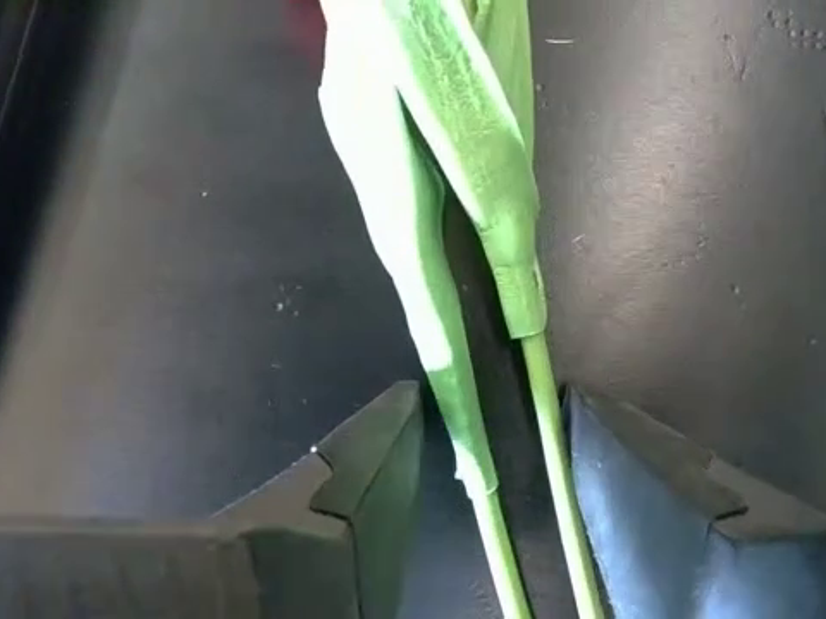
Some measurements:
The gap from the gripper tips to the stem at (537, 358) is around 16 millimetres.
